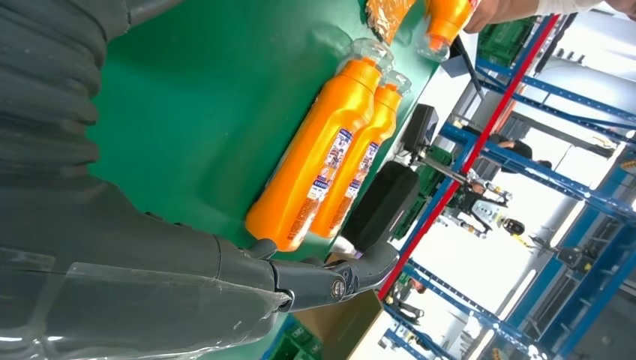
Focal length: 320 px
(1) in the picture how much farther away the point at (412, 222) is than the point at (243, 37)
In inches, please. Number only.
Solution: 85.2
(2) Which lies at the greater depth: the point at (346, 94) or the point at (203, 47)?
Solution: point at (346, 94)
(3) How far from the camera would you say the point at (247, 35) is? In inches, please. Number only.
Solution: 11.5
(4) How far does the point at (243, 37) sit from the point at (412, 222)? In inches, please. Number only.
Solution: 92.1
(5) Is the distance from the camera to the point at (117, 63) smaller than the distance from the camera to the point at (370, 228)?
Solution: Yes
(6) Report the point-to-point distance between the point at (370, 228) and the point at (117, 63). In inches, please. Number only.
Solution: 27.7
